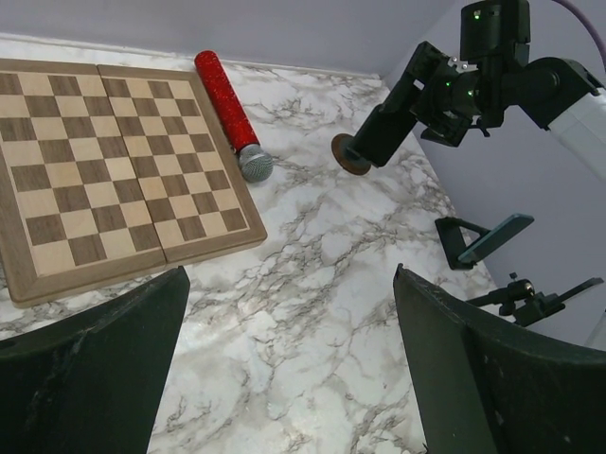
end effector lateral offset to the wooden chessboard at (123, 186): Left 8.2 inches.
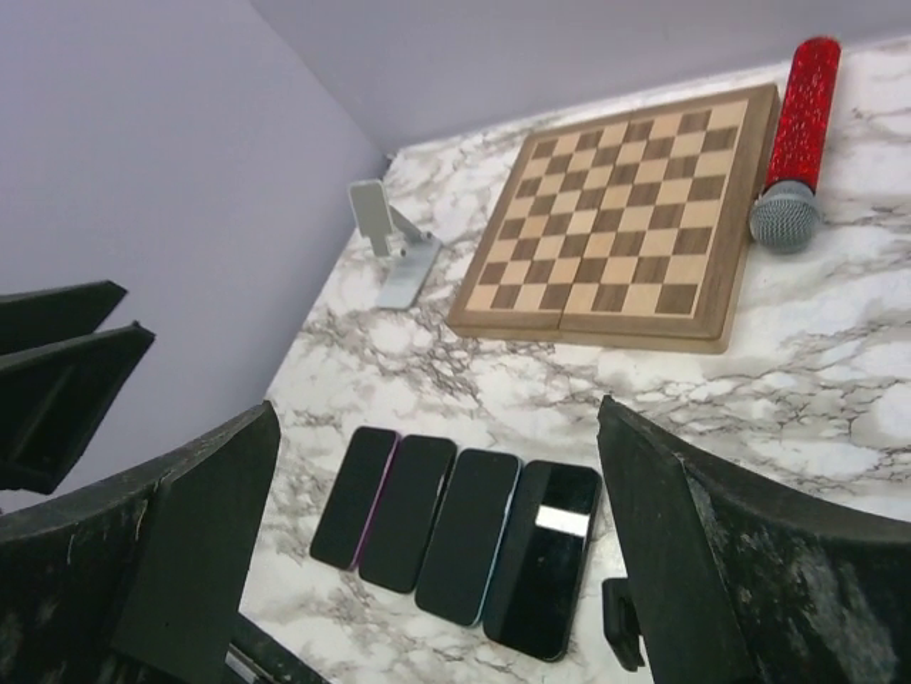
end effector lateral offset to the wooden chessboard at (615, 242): Right 6.3 inches.
